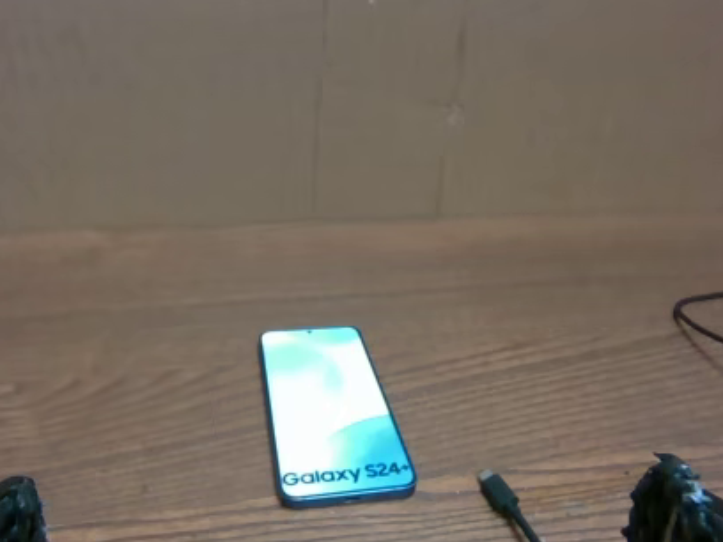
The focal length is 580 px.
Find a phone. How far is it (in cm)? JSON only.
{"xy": [344, 463], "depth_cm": 31.6}
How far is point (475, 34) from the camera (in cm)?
57.5
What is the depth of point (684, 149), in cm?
69.1
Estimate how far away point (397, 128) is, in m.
0.60
